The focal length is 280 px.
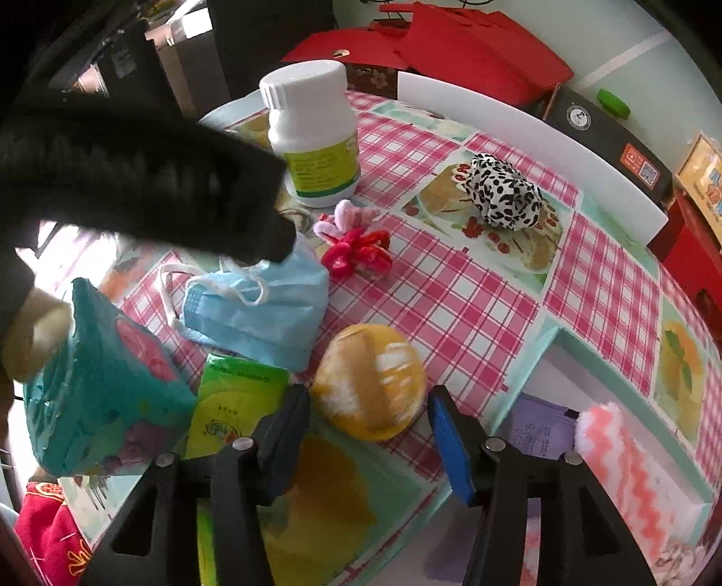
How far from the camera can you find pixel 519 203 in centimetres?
14.2

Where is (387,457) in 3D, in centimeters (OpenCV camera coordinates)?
(1.0, 6.6, 11.9)

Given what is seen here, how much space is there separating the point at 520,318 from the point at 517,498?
0.394ft

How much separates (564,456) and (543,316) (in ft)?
0.349

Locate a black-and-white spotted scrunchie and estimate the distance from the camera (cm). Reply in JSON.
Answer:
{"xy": [503, 193], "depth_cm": 13.0}

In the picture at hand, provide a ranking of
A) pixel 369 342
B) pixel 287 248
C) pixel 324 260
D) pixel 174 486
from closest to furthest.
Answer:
pixel 174 486 → pixel 287 248 → pixel 369 342 → pixel 324 260

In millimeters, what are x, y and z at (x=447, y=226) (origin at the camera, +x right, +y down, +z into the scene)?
(56, -62, 176)

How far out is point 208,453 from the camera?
99 millimetres

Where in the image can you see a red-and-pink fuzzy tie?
(357, 243)

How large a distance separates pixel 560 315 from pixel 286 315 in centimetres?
16.2

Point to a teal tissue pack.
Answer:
[104, 383]

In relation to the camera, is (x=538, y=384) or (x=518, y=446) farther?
(x=538, y=384)

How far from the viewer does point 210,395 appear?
0.110 m

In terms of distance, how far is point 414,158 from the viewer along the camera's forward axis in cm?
21.1

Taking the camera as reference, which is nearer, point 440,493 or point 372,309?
point 440,493

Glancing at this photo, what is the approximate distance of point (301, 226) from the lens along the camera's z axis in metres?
0.185

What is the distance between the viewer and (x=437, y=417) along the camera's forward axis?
99 millimetres

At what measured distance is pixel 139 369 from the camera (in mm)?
89

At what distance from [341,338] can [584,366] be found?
128mm

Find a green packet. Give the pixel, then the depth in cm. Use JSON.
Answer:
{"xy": [235, 406], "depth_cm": 10.8}

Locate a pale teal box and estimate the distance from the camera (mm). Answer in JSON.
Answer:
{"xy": [555, 342], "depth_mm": 117}

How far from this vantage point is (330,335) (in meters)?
0.146
